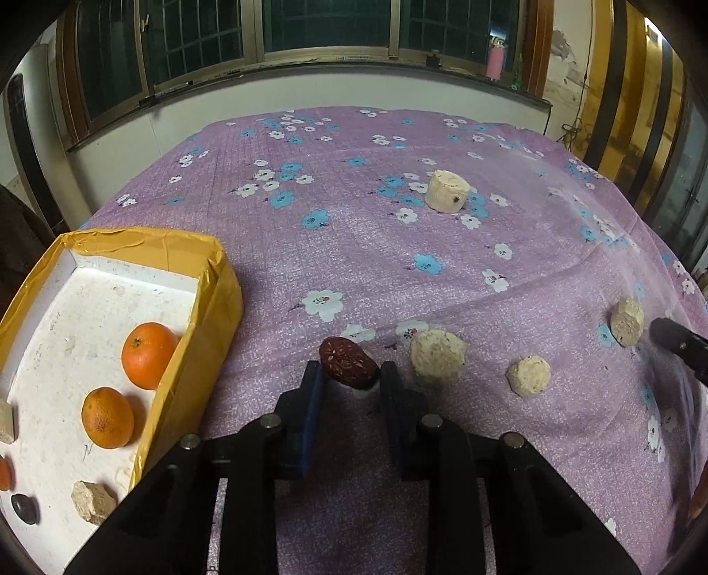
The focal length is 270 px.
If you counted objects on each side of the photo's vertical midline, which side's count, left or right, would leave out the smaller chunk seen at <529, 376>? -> left
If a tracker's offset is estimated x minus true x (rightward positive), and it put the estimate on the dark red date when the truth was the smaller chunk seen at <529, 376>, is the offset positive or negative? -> negative
